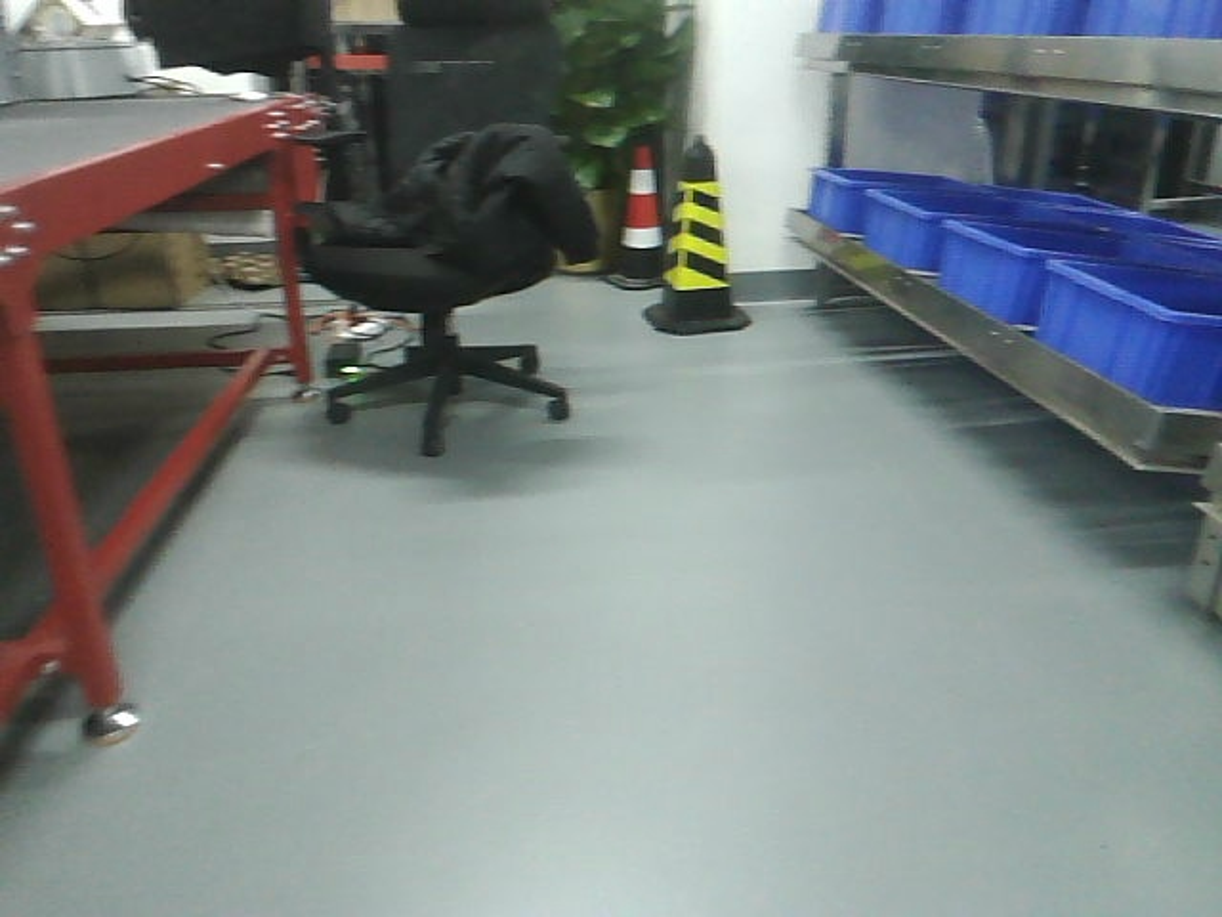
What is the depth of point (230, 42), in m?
2.582
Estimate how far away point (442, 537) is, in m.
1.939
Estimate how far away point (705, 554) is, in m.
1.861
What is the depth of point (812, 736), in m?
1.378
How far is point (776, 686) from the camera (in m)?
1.484
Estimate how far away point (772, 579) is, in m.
1.755
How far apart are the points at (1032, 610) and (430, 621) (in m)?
1.043
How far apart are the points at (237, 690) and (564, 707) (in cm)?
52.9
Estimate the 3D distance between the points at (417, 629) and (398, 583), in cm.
15.8
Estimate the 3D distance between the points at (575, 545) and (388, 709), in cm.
57.2
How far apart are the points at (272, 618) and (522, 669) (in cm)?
48.3
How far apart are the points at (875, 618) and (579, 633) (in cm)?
50.9
